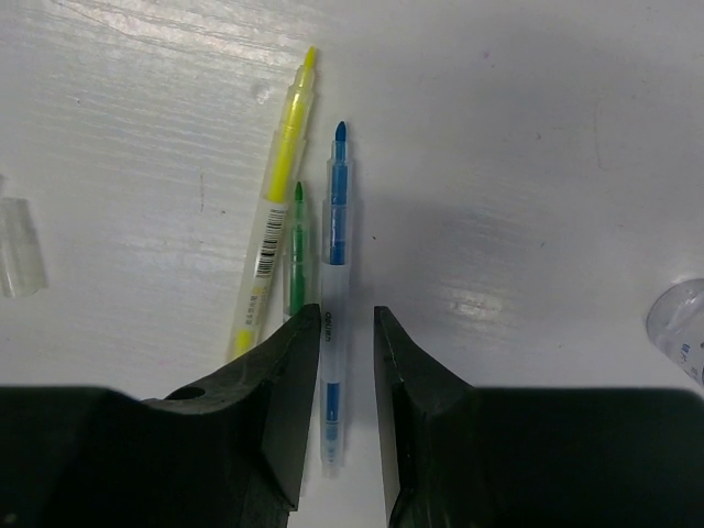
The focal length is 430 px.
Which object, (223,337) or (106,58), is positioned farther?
(223,337)

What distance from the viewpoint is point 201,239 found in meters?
0.148

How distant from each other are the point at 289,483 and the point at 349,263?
0.242 feet

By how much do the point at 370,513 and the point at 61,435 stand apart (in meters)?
0.202

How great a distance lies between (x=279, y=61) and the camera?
12.7 cm

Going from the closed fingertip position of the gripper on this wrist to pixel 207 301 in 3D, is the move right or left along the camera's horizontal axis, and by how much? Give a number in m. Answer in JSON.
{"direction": "left", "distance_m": 0.050}

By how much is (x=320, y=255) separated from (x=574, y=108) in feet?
0.308

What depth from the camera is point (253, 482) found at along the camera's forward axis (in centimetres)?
6.4

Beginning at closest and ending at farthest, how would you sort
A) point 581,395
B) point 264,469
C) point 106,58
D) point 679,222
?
point 581,395 → point 264,469 → point 106,58 → point 679,222

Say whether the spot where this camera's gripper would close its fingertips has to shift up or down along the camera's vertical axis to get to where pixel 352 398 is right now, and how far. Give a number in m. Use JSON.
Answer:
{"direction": "down", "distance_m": 0.037}

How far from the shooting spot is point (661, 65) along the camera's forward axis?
12.9 cm

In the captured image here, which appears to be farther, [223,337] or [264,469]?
[223,337]

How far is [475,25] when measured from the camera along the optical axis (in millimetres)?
124

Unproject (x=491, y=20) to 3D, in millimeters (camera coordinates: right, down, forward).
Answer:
(37, -69, 123)

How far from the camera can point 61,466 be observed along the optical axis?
0.099 ft

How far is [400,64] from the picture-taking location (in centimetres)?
12.8

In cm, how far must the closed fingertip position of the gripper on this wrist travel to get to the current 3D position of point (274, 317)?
2.9

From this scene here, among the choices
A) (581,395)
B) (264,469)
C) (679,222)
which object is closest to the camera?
(581,395)

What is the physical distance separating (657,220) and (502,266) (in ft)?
0.180

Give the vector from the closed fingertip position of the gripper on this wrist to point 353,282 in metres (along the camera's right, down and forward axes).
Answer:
(0.003, -0.011, 0.006)

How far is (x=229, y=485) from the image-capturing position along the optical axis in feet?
0.192

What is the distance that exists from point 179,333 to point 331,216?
75 millimetres

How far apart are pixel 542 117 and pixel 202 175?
0.359 feet

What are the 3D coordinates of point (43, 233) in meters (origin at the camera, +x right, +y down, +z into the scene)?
(-0.109, -0.009, 0.146)

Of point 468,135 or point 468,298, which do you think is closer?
point 468,135

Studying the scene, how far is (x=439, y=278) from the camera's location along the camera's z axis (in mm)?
155

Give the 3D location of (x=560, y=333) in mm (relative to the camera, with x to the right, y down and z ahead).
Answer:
(76, 28, 165)
